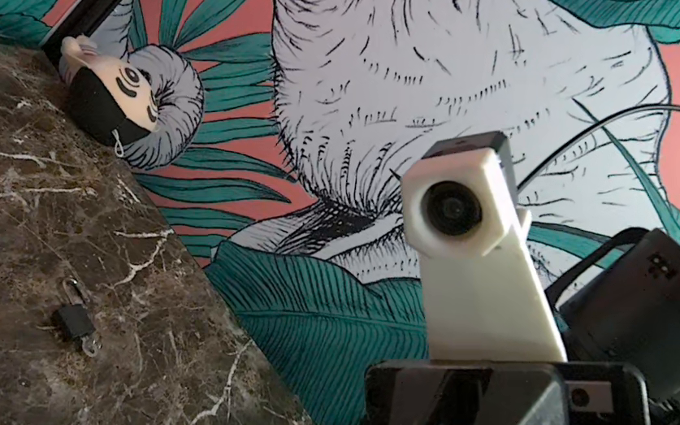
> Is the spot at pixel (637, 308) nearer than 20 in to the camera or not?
yes
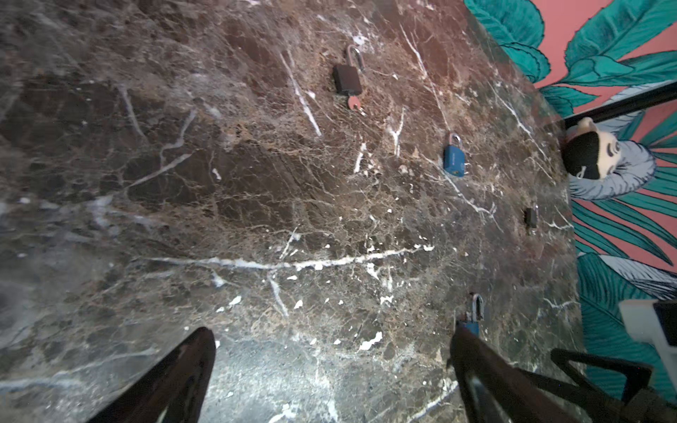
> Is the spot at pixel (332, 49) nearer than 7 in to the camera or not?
no
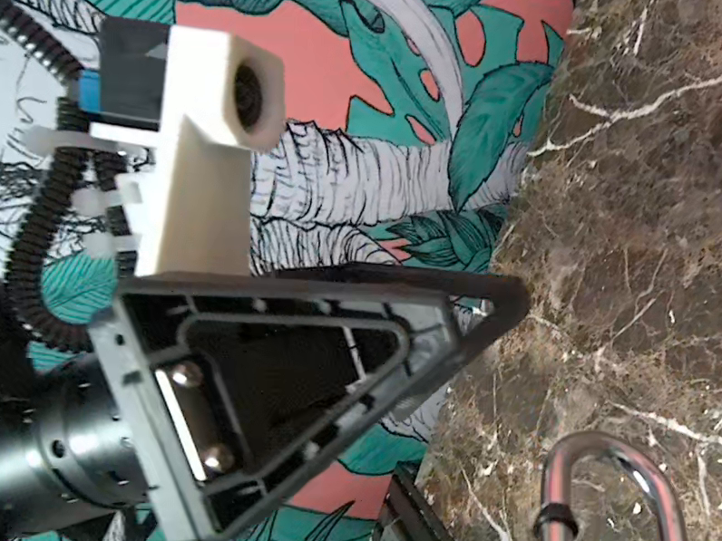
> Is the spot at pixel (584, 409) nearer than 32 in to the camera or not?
yes
